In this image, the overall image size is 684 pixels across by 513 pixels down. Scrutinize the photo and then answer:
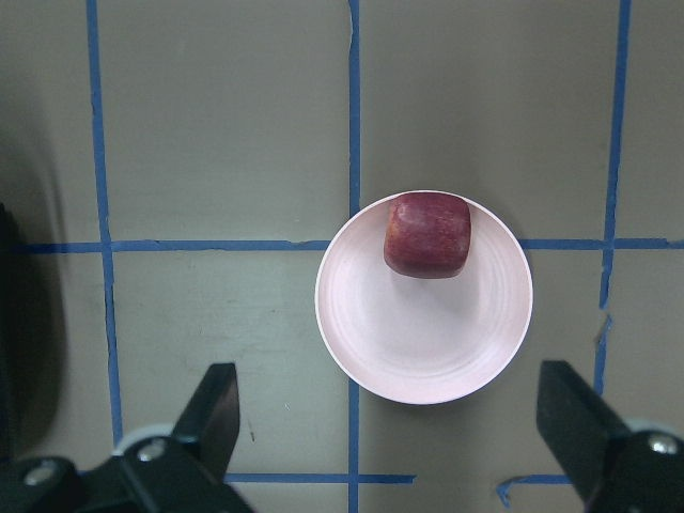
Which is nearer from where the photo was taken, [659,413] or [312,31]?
[312,31]

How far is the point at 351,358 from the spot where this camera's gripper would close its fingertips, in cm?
31.4

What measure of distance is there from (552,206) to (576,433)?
1.237ft

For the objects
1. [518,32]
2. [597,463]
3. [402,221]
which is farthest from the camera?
[518,32]

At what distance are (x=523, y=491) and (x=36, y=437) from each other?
0.49m

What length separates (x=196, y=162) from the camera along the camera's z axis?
0.46 metres

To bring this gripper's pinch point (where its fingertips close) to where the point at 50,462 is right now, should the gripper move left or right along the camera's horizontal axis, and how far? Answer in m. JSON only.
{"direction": "left", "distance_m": 0.069}

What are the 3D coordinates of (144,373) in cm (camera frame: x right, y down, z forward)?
(-20.2, 11.7, 49.1)

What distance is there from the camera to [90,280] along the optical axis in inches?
18.87

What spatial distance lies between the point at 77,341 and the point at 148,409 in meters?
0.10

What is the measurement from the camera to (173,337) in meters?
0.49

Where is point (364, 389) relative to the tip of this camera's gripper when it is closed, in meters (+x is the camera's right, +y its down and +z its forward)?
(0.002, 0.094, 0.330)

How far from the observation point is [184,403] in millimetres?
495

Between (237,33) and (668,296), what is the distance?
0.47 metres

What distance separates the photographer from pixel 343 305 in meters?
0.47

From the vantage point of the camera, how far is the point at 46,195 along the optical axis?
46.9 cm

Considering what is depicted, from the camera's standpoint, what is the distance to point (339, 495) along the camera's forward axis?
0.51 meters

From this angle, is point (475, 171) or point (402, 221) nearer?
point (402, 221)

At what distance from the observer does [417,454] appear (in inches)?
19.59

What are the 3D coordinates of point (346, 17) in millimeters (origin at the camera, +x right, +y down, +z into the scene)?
(-4, -211, 444)

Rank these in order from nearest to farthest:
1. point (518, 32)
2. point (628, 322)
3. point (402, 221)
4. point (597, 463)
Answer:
point (597, 463) → point (402, 221) → point (518, 32) → point (628, 322)

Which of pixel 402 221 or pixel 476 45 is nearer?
pixel 402 221

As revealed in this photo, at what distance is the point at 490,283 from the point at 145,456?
16.06 inches

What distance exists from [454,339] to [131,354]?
31.4 centimetres

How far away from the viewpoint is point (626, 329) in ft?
1.56

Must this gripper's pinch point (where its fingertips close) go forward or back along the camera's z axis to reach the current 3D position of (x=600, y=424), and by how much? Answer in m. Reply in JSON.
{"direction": "back", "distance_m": 0.050}

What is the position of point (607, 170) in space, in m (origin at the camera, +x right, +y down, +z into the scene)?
(0.235, -0.077, 0.457)
